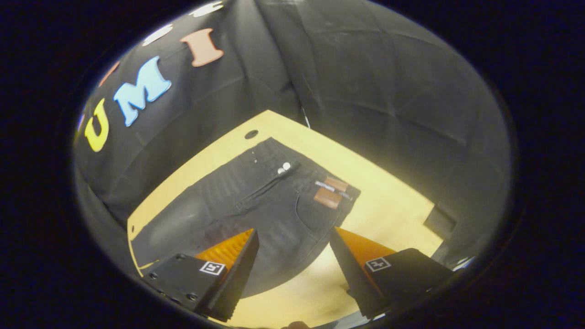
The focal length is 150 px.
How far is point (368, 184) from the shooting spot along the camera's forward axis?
0.256 meters

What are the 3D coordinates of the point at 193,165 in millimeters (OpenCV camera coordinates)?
(-417, -68, 558)

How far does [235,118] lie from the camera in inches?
29.99

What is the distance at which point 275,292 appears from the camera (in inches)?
6.72

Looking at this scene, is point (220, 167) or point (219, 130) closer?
point (220, 167)

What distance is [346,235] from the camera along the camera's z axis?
0.383ft

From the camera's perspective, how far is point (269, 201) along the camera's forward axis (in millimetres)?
274

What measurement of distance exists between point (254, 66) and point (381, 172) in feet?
2.928

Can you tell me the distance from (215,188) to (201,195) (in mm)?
57

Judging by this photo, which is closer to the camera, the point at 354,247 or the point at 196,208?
the point at 354,247

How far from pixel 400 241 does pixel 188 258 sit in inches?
10.25

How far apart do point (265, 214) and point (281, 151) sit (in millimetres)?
197

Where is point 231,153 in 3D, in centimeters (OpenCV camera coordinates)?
(-20.2, -10.2, 49.3)

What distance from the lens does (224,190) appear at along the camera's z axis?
34.6 centimetres

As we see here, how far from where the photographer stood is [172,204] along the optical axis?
409 mm

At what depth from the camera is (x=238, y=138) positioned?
1.803ft

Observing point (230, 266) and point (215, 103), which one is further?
point (215, 103)
